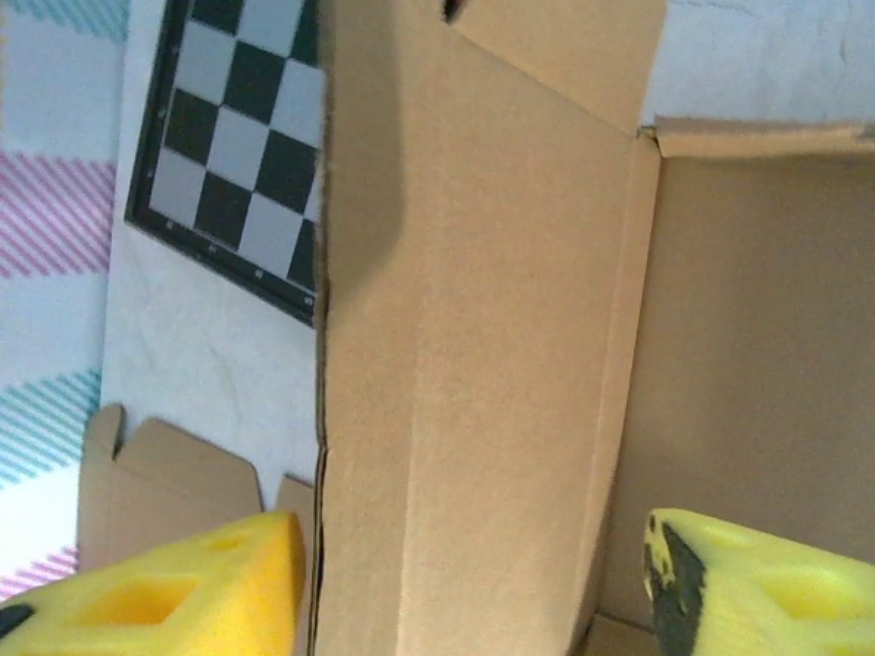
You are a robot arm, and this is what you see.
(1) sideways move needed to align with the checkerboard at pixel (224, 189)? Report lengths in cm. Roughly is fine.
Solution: left: 15
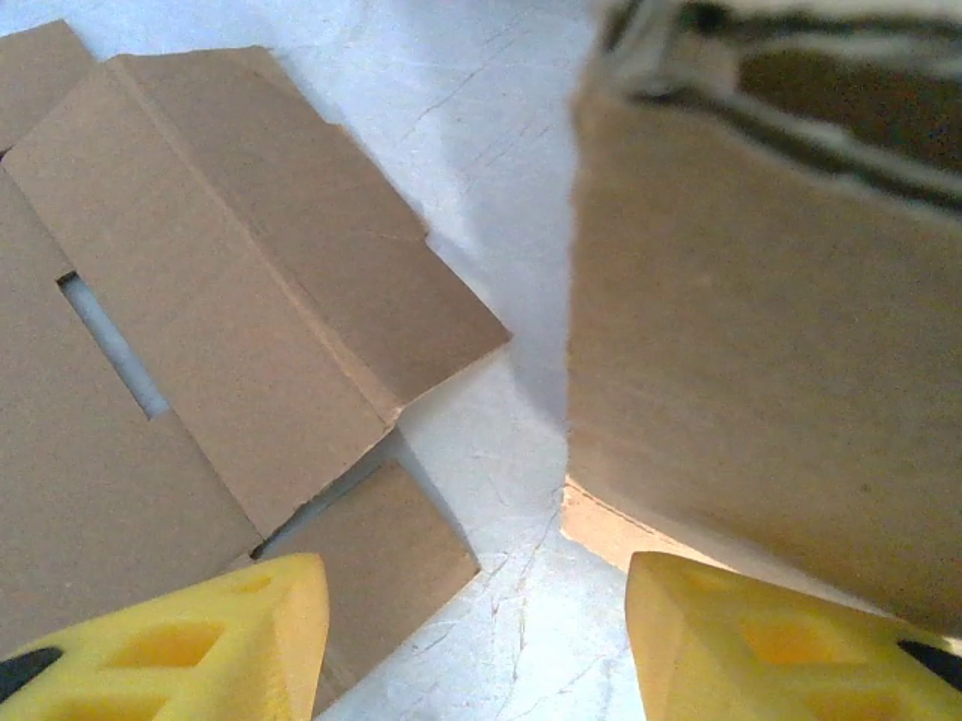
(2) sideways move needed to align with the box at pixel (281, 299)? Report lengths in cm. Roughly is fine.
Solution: left: 6
